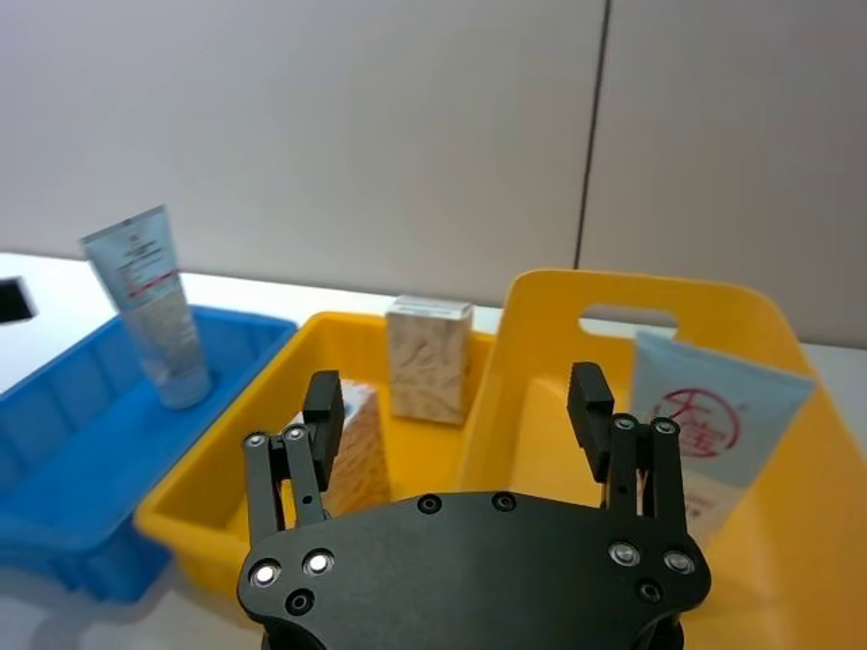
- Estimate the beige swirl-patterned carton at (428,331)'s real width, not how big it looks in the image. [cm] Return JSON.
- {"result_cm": 6.6}
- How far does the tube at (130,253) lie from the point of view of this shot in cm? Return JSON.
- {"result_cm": 41.3}
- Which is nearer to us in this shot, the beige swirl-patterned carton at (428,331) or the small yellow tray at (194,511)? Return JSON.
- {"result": "small yellow tray"}
